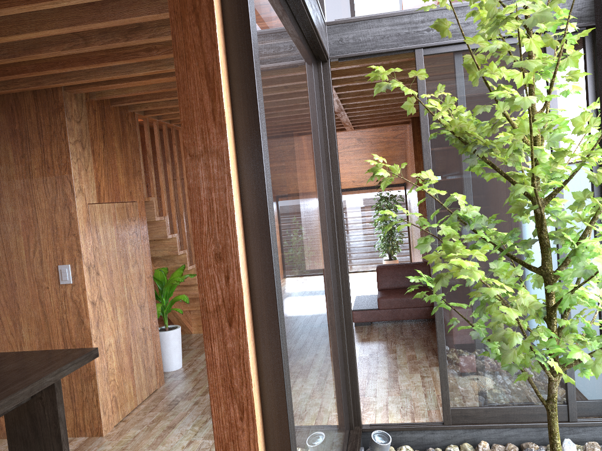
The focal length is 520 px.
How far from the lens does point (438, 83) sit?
3.06 metres

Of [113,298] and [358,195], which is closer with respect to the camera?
[113,298]

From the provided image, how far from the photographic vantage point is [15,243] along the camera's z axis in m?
3.47

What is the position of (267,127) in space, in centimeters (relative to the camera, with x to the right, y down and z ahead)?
(-13, -30, 155)

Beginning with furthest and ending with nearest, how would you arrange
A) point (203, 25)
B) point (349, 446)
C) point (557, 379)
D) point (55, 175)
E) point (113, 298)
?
point (113, 298) → point (55, 175) → point (349, 446) → point (557, 379) → point (203, 25)

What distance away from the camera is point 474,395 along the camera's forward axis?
124 inches

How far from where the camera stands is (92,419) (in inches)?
137

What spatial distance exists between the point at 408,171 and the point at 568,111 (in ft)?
16.6

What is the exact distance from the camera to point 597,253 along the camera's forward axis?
212 cm

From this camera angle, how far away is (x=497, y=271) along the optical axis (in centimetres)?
210

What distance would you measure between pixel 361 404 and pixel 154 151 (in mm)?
4347

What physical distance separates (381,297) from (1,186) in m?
3.76

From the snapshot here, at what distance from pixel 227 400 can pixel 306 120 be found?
1564mm

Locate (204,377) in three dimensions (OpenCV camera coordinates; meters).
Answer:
(-0.90, 1.29, 4.51)

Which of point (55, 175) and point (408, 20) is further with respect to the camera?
point (55, 175)

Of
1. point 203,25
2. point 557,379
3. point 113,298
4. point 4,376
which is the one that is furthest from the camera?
point 113,298

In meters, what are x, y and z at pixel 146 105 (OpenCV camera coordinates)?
(-1.31, -0.99, 4.19)

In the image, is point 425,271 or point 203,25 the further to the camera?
point 425,271

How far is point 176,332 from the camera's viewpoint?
475cm

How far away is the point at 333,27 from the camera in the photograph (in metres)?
3.10

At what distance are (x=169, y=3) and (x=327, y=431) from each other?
183 cm

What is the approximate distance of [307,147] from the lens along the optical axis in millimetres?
2391

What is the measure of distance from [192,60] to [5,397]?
76.9 inches
